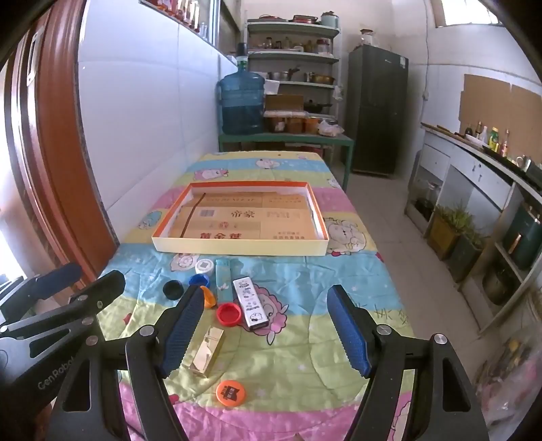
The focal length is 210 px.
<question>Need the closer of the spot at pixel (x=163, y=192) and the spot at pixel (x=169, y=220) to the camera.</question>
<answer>The spot at pixel (x=169, y=220)</answer>
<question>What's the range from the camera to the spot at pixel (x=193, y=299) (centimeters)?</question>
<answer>10.2 cm</answer>
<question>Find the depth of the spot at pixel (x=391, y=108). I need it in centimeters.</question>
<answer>161.4 cm</answer>
